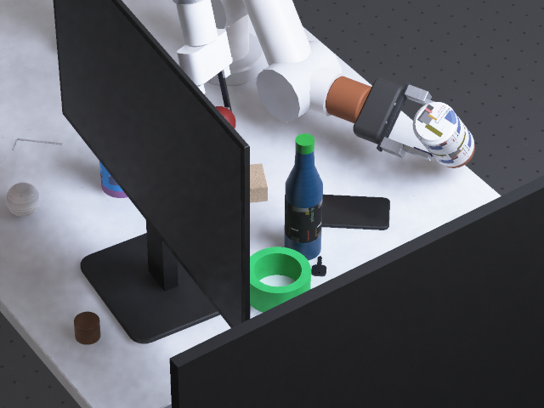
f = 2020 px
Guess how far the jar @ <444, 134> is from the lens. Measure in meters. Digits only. 3.2
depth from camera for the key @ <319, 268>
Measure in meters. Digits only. 3.2
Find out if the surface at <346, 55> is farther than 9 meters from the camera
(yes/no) no
